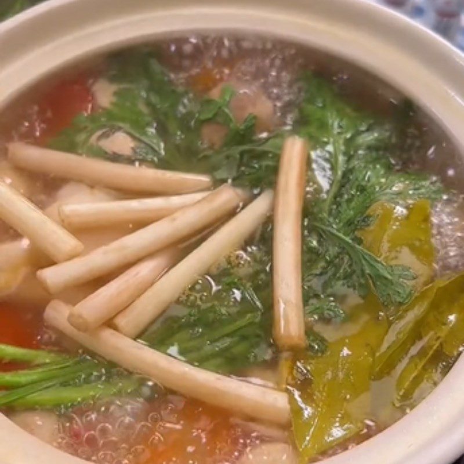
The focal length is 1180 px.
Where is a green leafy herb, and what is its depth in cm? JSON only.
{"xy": [351, 198], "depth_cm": 49.3}
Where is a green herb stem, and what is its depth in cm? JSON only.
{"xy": [76, 394], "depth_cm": 44.1}
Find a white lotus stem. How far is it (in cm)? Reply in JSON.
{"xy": [174, 371], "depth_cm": 44.1}
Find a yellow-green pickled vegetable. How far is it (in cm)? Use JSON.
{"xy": [332, 390], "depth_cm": 43.5}
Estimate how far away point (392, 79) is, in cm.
52.2
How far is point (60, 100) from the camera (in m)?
0.536
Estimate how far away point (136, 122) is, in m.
0.532
